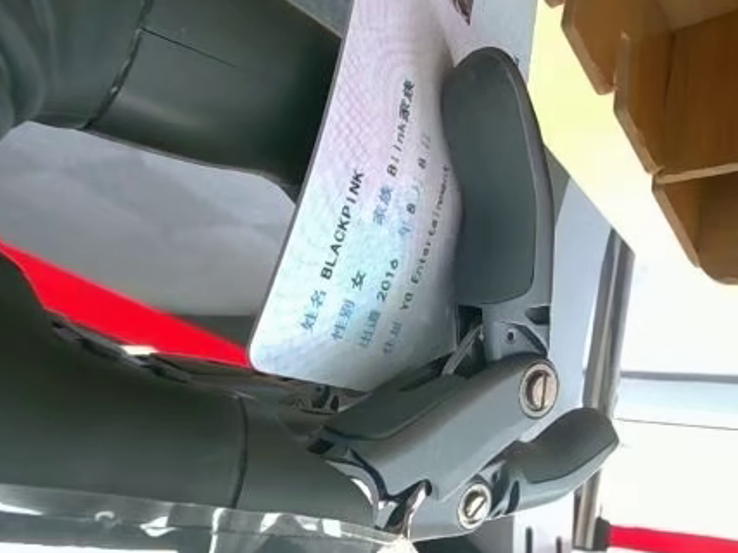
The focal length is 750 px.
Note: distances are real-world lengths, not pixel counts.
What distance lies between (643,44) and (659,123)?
0.070 feet

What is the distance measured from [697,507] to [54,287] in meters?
3.128

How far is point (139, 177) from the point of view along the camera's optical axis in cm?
267.9

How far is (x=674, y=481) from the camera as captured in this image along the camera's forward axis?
3.277 m

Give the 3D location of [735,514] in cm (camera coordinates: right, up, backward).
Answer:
(157.8, -103.2, -304.5)

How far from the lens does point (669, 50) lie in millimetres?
189

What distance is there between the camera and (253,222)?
108.75 inches

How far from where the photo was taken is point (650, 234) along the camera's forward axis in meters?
0.477

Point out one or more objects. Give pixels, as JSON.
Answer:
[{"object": "light ID card", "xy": [384, 147]}]

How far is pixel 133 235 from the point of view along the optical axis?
10.648 ft

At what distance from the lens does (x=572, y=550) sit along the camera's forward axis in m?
1.238

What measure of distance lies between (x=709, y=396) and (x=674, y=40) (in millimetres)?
3297

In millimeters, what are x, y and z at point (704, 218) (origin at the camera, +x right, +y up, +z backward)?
(88, 15, -184)

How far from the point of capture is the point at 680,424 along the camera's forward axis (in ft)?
10.720

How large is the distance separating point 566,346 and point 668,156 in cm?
123.5
